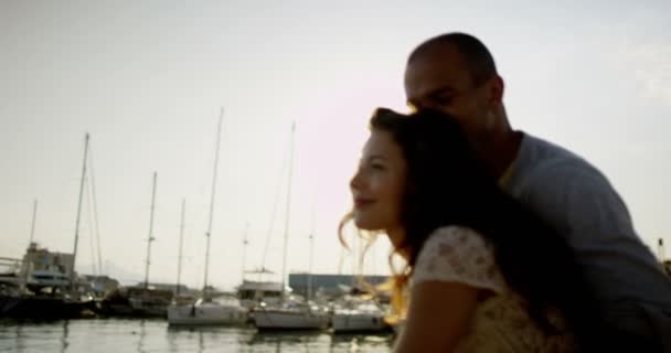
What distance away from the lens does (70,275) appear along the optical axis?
64250 mm

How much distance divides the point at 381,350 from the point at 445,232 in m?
37.4

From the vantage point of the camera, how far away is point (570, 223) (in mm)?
2117

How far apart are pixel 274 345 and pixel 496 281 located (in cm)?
3829

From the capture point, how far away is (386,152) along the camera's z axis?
2.03m

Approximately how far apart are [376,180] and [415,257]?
268 millimetres

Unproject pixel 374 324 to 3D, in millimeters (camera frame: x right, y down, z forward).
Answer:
(3102, 11752, 50781)

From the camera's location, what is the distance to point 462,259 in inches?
67.4

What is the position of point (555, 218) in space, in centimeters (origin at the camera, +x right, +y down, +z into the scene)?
(74, 14, 214)

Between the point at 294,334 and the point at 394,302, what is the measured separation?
149 feet

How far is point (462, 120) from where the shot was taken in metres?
2.66

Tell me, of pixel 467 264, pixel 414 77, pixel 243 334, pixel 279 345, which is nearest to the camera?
pixel 467 264

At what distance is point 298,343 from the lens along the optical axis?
40.3 m

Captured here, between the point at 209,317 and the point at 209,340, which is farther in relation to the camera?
the point at 209,317

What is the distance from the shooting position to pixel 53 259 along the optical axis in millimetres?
68375

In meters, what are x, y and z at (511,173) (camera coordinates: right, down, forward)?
(0.66, -0.01, 2.41)

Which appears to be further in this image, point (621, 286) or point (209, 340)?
point (209, 340)

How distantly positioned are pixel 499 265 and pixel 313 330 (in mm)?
49494

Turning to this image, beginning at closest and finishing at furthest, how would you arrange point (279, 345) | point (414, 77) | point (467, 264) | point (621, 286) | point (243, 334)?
point (467, 264) < point (621, 286) < point (414, 77) < point (279, 345) < point (243, 334)

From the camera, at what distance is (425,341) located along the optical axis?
5.69 feet

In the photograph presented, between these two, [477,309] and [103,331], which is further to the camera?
[103,331]

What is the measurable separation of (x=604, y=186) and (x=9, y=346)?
119 feet

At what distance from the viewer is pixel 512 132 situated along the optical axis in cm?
266
